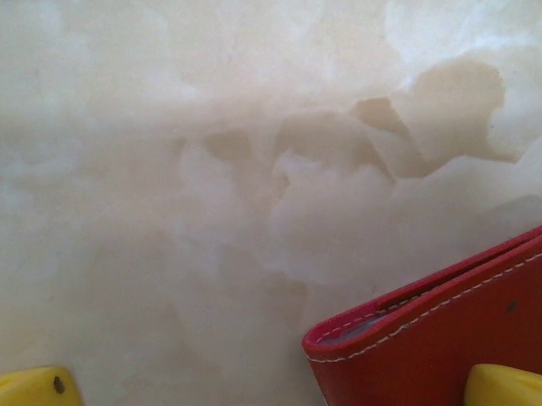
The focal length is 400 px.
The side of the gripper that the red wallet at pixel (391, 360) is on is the right.
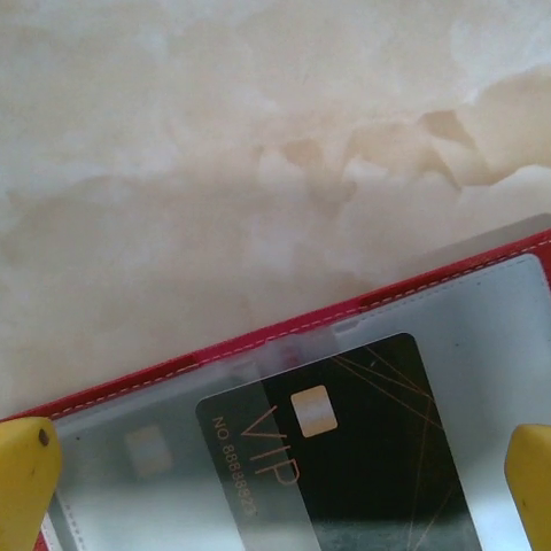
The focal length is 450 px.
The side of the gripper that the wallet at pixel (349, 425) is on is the right.
